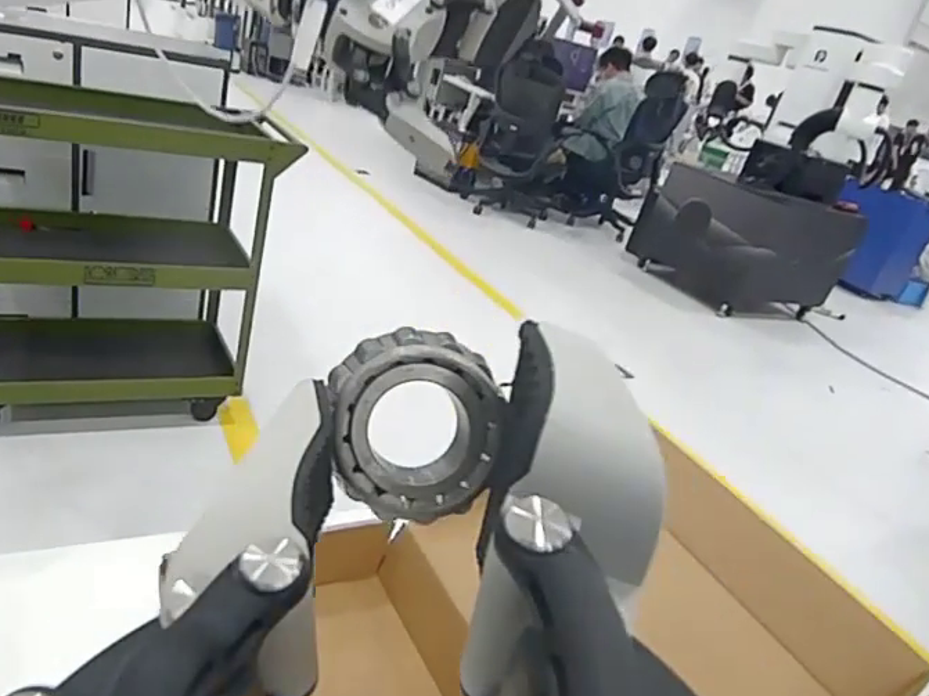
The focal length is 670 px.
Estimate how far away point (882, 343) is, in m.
3.413
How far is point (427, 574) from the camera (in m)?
0.570
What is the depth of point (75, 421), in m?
1.667
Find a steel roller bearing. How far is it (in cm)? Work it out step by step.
Location: (400, 493)
Endpoints: (410, 329), (426, 520)
Apparent span = sqrt((426 - 410)^2 + (520 - 329)^2) = 192 px
True span ≈ 3.6 cm
Depth = focal length * true span / apparent span = 670 * 3.6 / 192 = 12.6 cm
